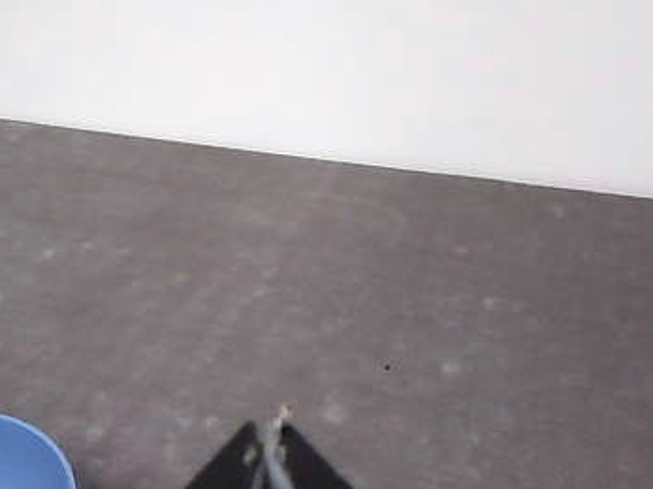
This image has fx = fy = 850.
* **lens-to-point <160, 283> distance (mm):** 640
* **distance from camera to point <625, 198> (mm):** 766
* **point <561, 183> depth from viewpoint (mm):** 787
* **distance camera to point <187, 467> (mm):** 480
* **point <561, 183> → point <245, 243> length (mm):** 298
